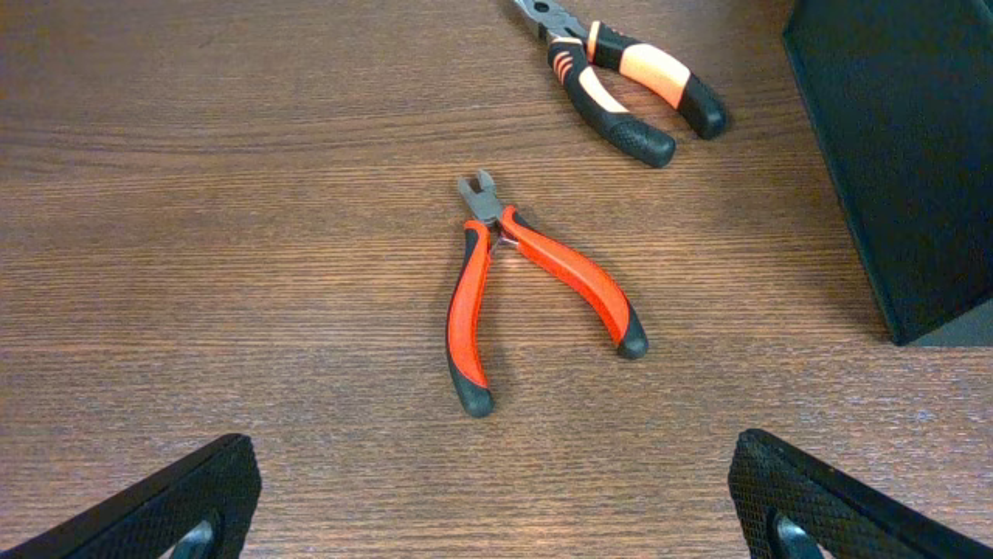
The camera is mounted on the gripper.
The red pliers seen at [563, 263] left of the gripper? No.
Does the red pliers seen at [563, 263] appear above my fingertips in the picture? Yes.
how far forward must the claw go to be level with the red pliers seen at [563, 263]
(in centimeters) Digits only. 11.4
